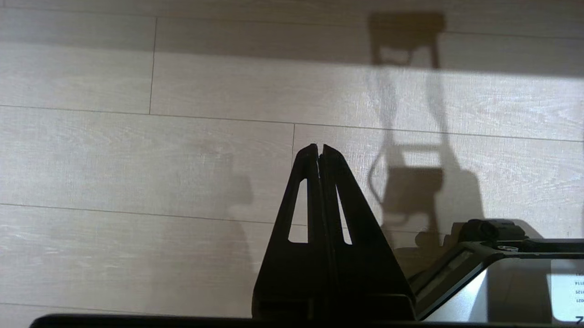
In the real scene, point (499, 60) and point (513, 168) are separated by 21.1 centimeters, point to point.
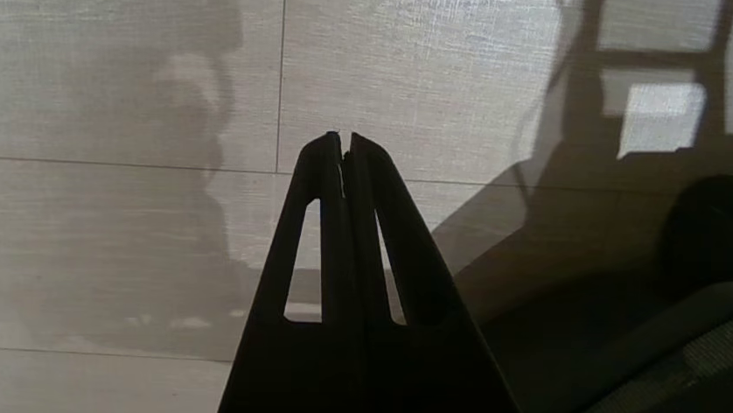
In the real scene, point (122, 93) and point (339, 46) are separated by 16.9 centimeters, point to point.
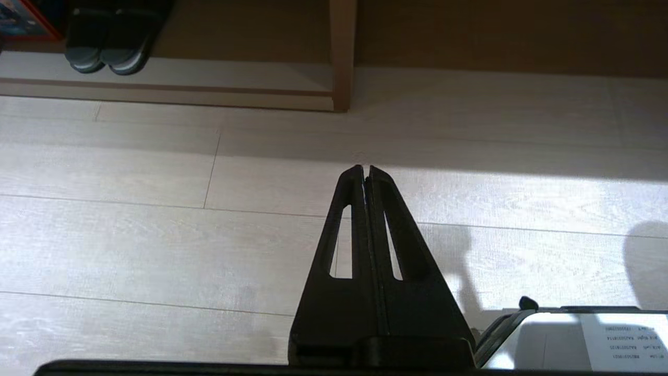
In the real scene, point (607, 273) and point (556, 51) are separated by 53.3 centimeters, point to point.
